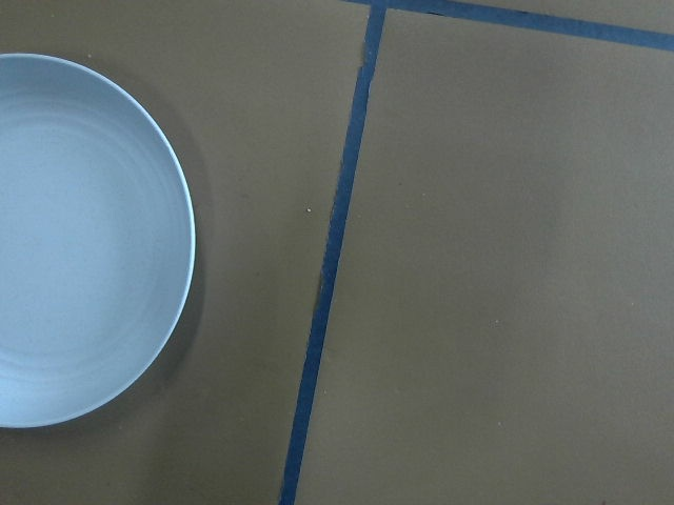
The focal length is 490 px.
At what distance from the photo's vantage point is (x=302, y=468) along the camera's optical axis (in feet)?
1.031

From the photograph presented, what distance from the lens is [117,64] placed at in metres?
0.320

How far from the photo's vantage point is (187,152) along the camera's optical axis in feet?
1.042

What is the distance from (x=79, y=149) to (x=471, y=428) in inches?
12.17

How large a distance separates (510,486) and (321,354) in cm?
14.5

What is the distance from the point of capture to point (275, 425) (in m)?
0.315

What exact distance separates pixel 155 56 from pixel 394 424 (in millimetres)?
285

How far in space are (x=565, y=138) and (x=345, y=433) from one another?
0.233 m

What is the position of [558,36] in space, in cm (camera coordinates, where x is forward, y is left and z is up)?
(30.4, -13.8, 13.5)

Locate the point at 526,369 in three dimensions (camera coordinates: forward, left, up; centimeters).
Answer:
(30.7, -11.8, -7.5)

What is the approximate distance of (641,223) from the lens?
30.2 cm

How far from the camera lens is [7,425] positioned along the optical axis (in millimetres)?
298

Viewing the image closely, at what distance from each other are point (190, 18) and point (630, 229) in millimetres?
311

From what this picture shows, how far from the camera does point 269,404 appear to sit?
1.035ft

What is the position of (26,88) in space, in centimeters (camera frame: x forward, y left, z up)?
(30.9, 19.8, 10.3)

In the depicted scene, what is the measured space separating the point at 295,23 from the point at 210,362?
0.742 ft

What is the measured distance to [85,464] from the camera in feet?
1.056

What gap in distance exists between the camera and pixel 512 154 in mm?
306
